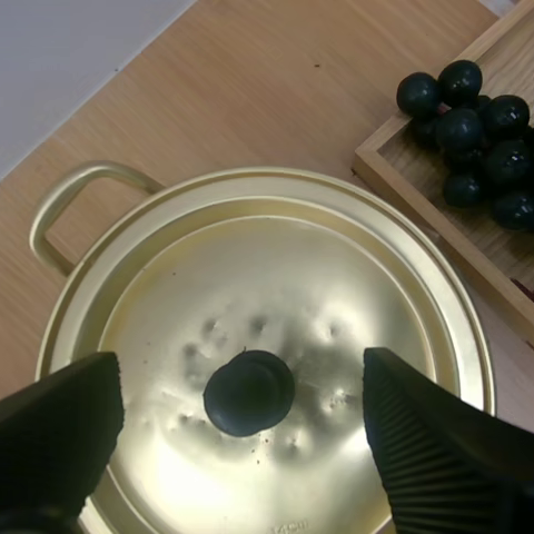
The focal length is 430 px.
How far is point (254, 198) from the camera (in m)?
0.172
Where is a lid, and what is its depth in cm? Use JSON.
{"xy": [296, 289], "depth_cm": 16.7}
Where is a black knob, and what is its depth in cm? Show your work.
Position in the image: (249, 392)
Edges: (212, 422), (288, 367)
Size in pixels = sqrt((288 - 212)^2 + (422 - 367)^2) = 94 px
Actual size ≈ 3.2 cm
Depth = focal length * actual size / size in pixels = 430 * 3.2 / 94 = 14.6 cm
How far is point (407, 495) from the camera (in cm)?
8.7
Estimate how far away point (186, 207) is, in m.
0.173
